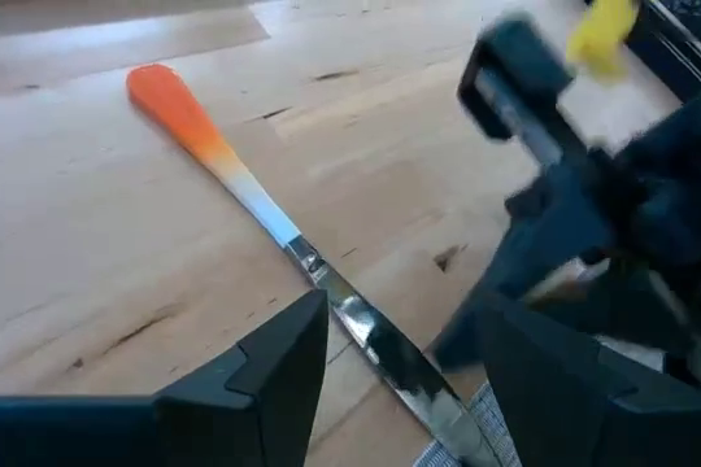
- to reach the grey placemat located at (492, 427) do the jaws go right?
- yep
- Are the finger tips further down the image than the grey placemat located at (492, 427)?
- nope
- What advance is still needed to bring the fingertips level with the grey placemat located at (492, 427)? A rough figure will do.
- 0.04 meters
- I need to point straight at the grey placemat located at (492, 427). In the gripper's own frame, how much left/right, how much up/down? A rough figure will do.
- right 0.04 meters, down 0.07 meters
